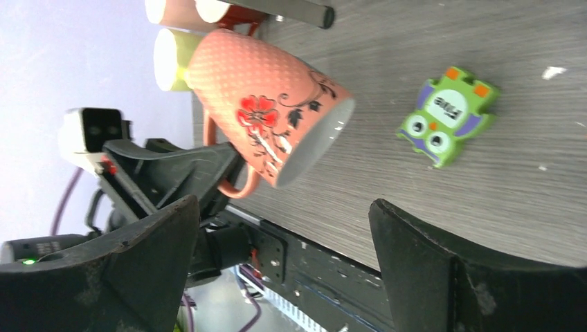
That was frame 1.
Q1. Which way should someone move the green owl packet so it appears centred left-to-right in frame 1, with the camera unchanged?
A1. Left.

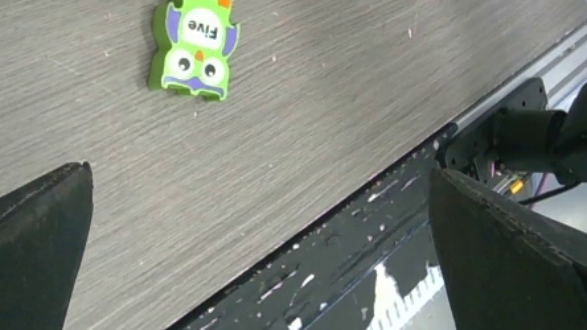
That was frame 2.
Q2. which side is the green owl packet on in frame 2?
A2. Left.

